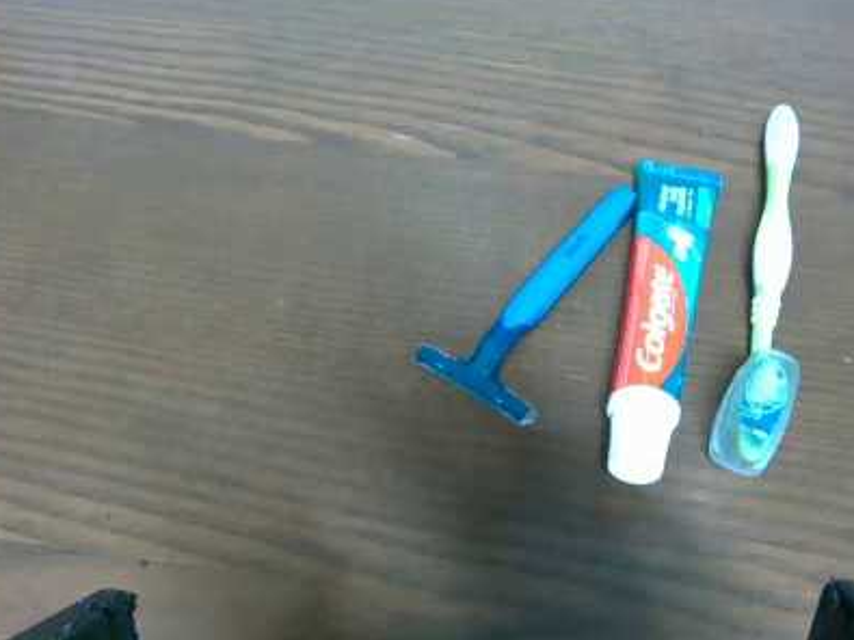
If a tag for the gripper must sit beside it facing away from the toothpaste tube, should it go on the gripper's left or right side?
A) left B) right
A
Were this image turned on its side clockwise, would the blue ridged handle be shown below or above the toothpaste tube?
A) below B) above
B
